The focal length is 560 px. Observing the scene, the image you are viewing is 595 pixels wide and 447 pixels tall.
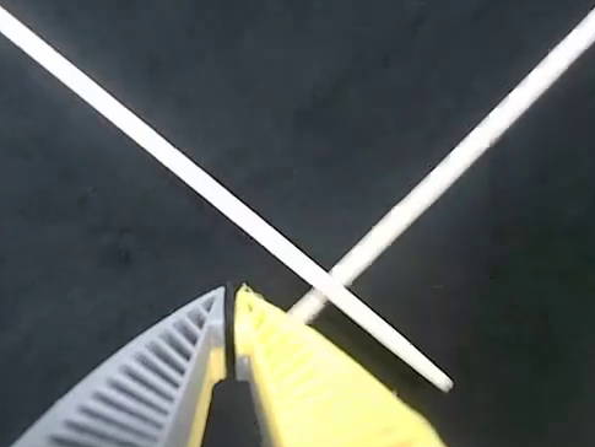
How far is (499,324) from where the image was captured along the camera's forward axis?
0.181 metres

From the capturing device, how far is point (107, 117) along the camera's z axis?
164mm

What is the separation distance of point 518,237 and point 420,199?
3.3 cm

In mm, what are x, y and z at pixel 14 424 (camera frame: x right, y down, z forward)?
(-87, 62, 168)

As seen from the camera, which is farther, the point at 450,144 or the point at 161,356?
the point at 450,144

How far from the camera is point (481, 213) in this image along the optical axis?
17.7cm

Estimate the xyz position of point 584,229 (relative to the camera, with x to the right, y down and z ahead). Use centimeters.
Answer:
(8.9, 0.2, 18.2)

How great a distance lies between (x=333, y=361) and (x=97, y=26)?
122 millimetres

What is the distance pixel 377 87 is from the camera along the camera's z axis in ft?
0.563

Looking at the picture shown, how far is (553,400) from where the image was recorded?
7.28 inches

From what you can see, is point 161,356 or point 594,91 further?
point 594,91

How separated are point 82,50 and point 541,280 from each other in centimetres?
15.8

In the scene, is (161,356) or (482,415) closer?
(161,356)

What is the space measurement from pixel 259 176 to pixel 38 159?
6.7cm

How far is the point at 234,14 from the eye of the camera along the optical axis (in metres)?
0.168

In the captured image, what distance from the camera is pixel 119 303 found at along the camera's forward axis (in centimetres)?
16.8

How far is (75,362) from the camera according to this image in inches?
6.60

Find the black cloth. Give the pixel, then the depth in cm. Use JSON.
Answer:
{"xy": [30, 251], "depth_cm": 16.6}
